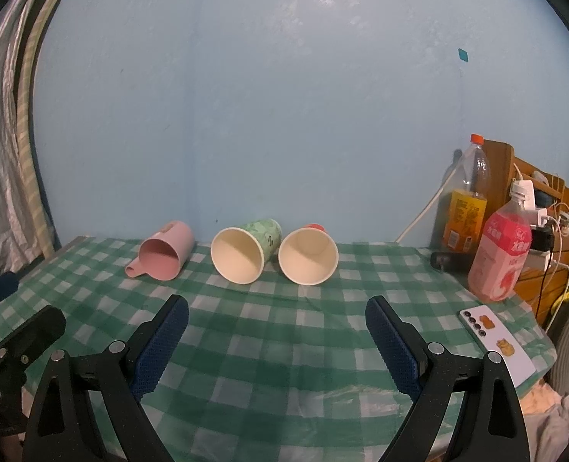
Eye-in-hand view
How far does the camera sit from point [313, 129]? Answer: Its depth is about 398 mm.
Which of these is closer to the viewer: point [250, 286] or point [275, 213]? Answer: Pretty sure it's point [250, 286].
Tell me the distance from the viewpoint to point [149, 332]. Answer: Roughly 74 mm from the viewpoint.
